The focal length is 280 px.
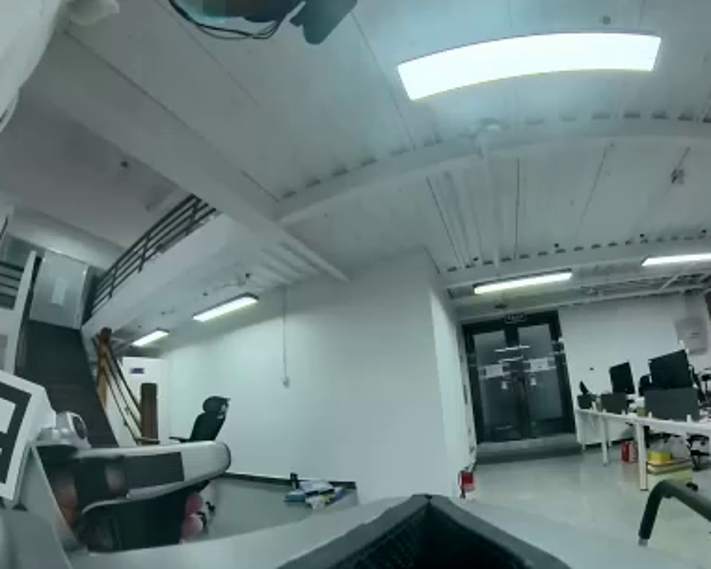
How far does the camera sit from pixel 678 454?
3.569 feet

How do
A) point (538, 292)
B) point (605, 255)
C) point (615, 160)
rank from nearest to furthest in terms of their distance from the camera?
1. point (615, 160)
2. point (605, 255)
3. point (538, 292)

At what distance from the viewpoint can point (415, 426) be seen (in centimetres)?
239.9

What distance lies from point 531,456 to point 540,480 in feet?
4.472

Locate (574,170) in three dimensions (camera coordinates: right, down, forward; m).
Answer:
(1.665, -1.049, 1.866)

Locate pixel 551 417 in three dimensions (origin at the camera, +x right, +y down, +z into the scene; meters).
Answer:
(3.205, 2.105, 3.527)

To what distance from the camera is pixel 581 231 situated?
8.391 feet

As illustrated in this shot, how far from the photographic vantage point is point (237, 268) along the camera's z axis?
3377mm

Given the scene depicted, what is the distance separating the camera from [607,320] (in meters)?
3.541

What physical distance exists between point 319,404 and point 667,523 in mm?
3404

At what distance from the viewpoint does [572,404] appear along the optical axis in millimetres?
3414

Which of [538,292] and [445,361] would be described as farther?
[538,292]

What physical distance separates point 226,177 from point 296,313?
192.6 centimetres

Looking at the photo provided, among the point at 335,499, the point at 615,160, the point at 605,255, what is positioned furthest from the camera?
the point at 605,255

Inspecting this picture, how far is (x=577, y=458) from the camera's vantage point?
2735 mm

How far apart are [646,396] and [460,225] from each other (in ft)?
7.797

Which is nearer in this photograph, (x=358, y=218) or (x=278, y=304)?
(x=358, y=218)

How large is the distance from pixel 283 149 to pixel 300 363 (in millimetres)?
2250

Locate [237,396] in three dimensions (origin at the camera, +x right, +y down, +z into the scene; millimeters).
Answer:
(-1664, 1427, 3657)

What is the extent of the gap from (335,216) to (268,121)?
1043 millimetres

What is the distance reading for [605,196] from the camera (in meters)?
2.023

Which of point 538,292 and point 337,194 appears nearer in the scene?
point 337,194

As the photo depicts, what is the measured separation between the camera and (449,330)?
11.257 feet
